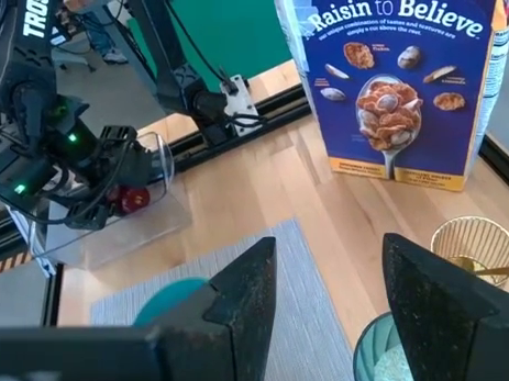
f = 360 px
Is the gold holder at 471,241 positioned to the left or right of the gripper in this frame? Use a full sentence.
To line up with the gold holder at 471,241, the gripper must shift right.
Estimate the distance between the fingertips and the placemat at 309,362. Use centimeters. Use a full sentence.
Distance from the claw tips to the placemat at 309,362 is estimated at 37.6 centimeters.
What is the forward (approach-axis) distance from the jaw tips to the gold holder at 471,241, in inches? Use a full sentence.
In the gripper's forward direction, the gap from the tips to the gold holder at 471,241 measures 10.1 inches.
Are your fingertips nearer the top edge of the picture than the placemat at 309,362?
Yes.
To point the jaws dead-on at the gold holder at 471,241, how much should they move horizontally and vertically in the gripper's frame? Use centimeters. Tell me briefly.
Shift 19.0 centimeters to the right and 12.9 centimeters down.
